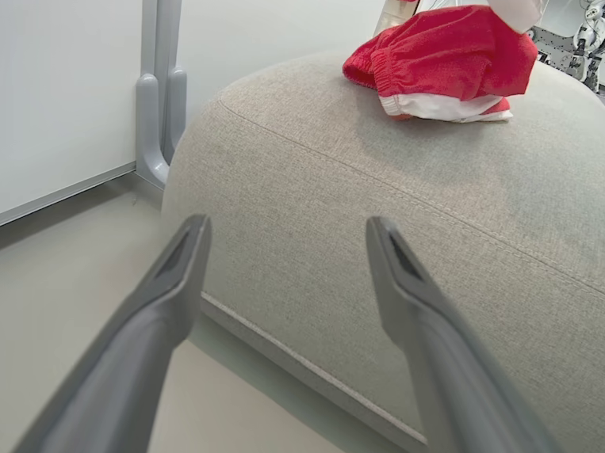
Give me the range from the camera to the seat near [484, 211]. Tell me briefly.
It's 31.8 cm away.
Is the grey post near [157, 93] farther from the camera than point [490, 141]? True or false?
True.
Which object has the greater depth, point [335, 263] or point [22, 280]? Tell me briefly.
Farther: point [22, 280]
